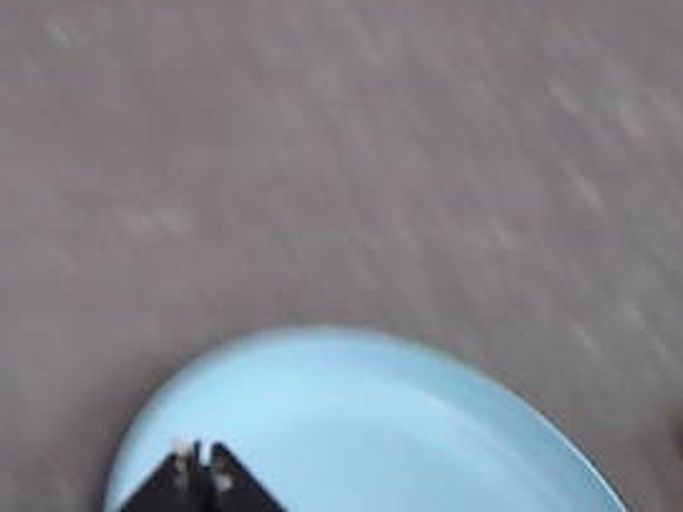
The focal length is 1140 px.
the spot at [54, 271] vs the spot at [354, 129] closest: the spot at [54, 271]
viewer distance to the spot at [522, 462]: 46.4 centimetres
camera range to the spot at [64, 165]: 50.3 centimetres
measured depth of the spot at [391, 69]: 64.8 centimetres
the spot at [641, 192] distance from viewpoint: 64.7 centimetres
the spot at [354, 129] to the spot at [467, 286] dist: 10.8 centimetres
